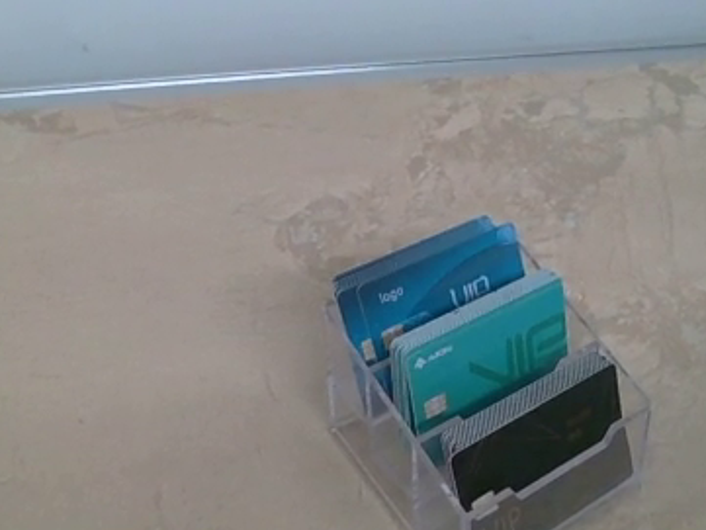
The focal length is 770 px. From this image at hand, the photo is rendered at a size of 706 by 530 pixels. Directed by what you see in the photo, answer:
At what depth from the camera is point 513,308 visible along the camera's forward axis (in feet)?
1.063

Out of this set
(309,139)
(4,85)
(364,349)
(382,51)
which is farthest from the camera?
(382,51)

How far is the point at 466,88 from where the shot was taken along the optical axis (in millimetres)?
559

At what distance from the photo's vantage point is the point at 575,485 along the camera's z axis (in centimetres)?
31.2

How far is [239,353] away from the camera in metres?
0.370

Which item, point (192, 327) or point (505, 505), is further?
point (192, 327)

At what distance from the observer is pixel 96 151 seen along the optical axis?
0.464 m

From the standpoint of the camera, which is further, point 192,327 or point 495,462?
point 192,327

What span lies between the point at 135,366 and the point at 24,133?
20.0 cm

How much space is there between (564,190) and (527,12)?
246mm

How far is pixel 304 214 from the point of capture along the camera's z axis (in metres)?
0.447

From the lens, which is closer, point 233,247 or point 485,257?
point 485,257

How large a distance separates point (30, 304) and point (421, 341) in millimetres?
204

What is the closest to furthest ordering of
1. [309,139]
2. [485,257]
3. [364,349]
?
[364,349] → [485,257] → [309,139]

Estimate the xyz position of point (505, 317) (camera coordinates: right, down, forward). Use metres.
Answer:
(0.063, 0.022, 0.322)

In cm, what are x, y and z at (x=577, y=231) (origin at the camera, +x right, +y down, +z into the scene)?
(13.1, -1.9, 46.5)

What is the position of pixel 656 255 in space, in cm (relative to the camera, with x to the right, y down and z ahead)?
(17.5, -0.5, 45.9)

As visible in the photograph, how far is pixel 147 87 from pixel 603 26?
414 millimetres

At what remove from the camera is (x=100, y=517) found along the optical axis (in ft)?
0.989

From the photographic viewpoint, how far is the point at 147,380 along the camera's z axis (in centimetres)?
35.2

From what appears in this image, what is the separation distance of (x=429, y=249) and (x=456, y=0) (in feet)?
1.243

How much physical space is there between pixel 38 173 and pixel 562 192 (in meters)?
0.320

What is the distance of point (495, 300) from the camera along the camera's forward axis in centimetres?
32.3
